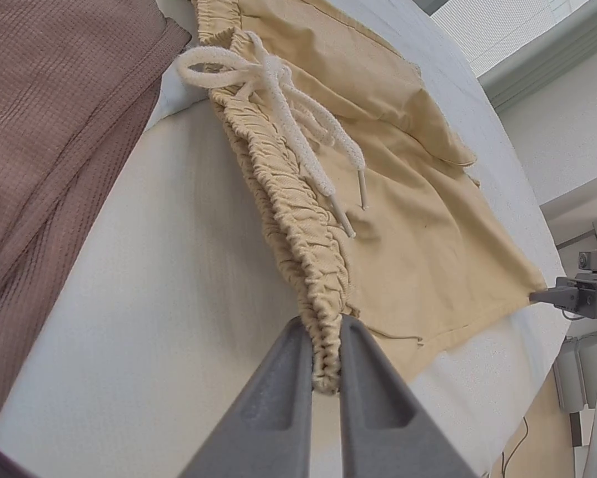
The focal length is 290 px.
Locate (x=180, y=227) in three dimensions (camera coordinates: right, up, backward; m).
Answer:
(-0.063, 0.005, -0.151)

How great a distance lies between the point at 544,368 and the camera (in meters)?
0.441

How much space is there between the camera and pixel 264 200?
109mm

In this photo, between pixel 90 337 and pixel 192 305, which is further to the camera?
pixel 192 305

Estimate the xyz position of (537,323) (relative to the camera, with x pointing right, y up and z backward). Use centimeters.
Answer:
(45.8, -19.2, -46.2)

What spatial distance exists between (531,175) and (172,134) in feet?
7.118

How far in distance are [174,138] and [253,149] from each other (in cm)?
8.1

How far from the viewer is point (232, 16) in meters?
0.142

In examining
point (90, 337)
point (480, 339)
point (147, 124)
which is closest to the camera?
point (90, 337)

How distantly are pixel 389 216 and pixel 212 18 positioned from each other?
201mm

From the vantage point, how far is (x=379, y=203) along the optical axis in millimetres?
231

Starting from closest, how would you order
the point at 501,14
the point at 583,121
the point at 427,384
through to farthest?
the point at 427,384 < the point at 501,14 < the point at 583,121

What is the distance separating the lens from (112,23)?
11.0 cm

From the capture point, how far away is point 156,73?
0.435 ft

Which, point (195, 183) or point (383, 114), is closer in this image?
point (195, 183)

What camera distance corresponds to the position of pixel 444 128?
28.2 centimetres

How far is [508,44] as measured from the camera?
1.212 metres

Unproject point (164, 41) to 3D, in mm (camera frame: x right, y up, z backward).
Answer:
(-84, 114, -137)

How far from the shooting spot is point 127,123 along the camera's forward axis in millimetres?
126

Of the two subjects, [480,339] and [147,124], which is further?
[480,339]

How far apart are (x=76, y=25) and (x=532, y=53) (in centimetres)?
203.7

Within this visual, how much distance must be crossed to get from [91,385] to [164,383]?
33mm

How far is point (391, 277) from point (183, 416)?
0.165m
